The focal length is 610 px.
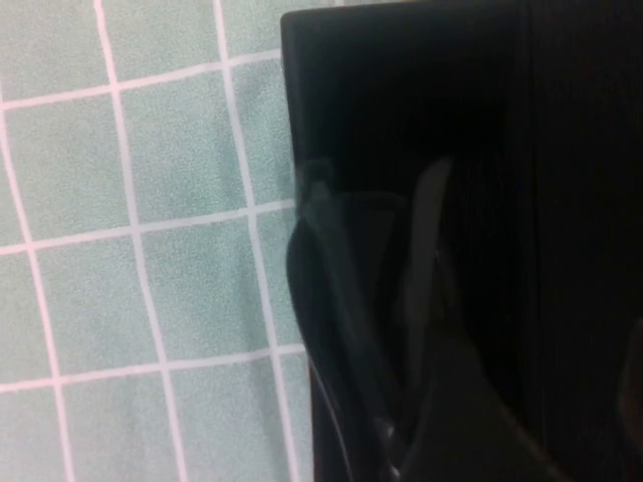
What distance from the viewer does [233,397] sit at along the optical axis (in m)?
0.216

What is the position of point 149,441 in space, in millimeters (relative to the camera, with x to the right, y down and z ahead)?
(-62, 68, 222)

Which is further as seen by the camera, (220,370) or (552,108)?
(220,370)

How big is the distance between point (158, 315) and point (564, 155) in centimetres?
14.3

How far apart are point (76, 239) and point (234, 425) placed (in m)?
0.087

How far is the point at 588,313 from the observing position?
16.0cm

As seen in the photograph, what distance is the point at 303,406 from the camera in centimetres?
21.3

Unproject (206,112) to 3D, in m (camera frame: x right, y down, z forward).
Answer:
(-0.039, -0.048, 0.208)

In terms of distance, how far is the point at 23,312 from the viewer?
225 millimetres

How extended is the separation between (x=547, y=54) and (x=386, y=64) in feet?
0.133

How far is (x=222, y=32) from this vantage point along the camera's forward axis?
0.673 feet

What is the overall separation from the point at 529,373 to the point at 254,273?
3.76 inches

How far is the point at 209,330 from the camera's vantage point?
0.216 metres

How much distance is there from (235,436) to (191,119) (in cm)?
11.2

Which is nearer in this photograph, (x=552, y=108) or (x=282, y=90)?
(x=552, y=108)

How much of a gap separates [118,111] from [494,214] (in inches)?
5.22

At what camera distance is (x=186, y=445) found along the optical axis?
220mm

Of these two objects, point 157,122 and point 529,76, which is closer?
point 529,76

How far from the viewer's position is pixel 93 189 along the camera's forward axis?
0.216m

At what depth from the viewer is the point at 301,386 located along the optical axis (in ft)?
0.695

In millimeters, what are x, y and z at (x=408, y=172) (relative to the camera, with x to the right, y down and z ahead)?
(24, -22, 166)
